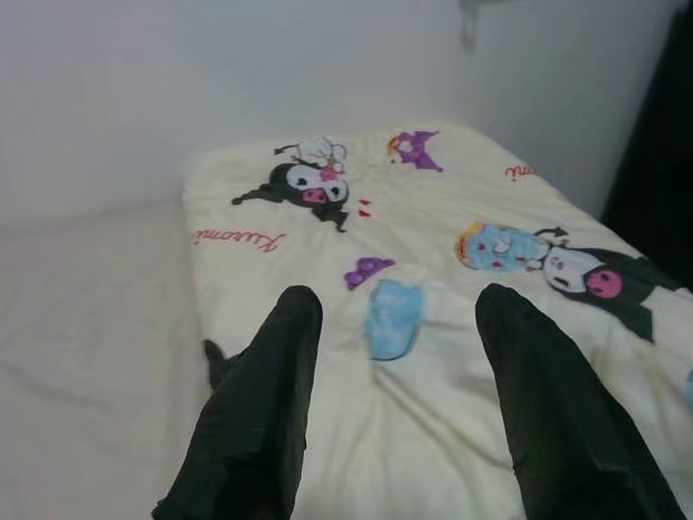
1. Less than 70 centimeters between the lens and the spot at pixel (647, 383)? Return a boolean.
true
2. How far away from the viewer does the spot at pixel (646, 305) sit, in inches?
22.5 inches or so.
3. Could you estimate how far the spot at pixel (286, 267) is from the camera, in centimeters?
The spot at pixel (286, 267) sits about 66.2 centimeters away.
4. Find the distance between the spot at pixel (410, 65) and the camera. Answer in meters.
Roughly 0.896 meters from the viewpoint.
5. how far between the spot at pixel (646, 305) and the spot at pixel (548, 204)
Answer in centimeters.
approx 25.3 centimeters
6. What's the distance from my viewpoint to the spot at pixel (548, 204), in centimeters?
Close to 76.8 centimeters.
